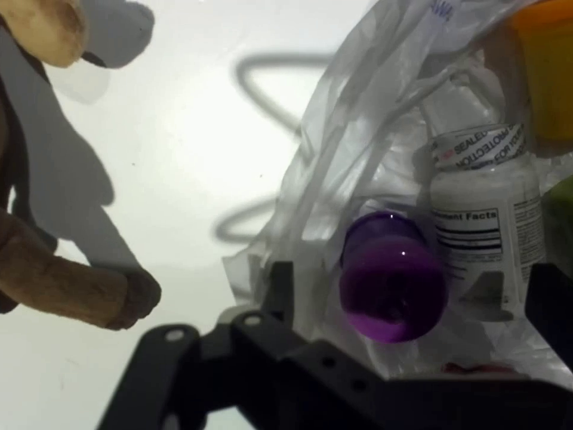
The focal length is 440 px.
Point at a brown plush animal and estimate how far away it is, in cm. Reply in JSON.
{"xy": [5, 270], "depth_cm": 18.4}
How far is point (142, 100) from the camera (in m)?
0.22
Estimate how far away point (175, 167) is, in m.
0.23
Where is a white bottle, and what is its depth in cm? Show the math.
Position in the image: (485, 186)
Edges: (477, 127), (499, 320)
Span in the image = √((499 - 477)² + (320 - 127)²) = 194 px
True span ≈ 8.4 cm
Distance = focal length × true span / span in the image = 440 × 8.4 / 194 = 19.1 cm
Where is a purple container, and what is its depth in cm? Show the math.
Position in the image: (392, 287)
Edges: (341, 277), (444, 277)
Span in the image = 444 - 341 = 103 px
True span ≈ 4.1 cm
Distance = focal length × true span / span in the image = 440 × 4.1 / 103 = 17.5 cm
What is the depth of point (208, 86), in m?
0.22
